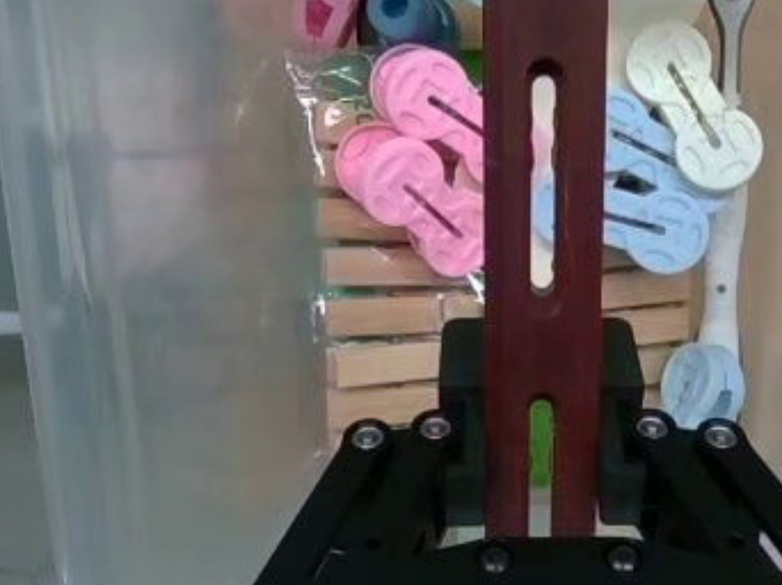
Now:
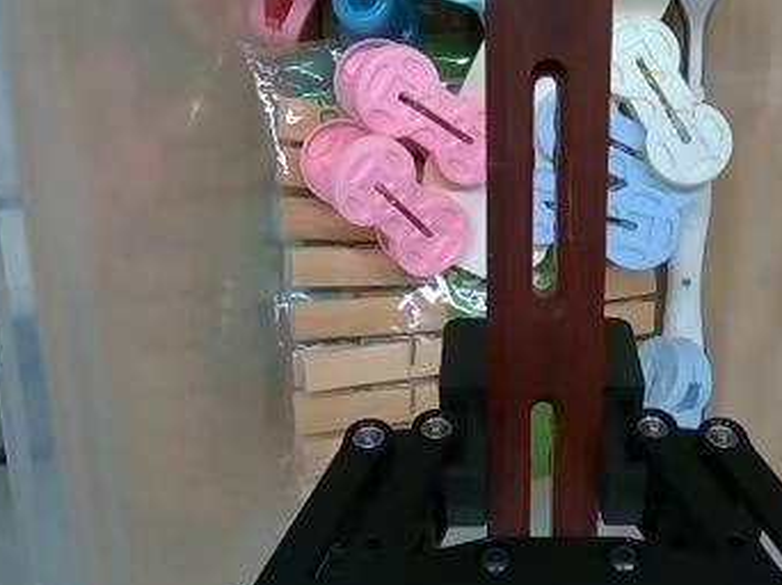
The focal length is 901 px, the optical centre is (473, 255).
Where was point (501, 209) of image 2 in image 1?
on the gripper
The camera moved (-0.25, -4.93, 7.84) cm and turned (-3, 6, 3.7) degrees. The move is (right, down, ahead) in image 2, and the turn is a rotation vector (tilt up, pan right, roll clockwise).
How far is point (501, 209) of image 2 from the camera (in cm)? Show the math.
Match in image 1: it moves with the camera, so can't triangulate
Estimated depth ≈ 15.2 cm
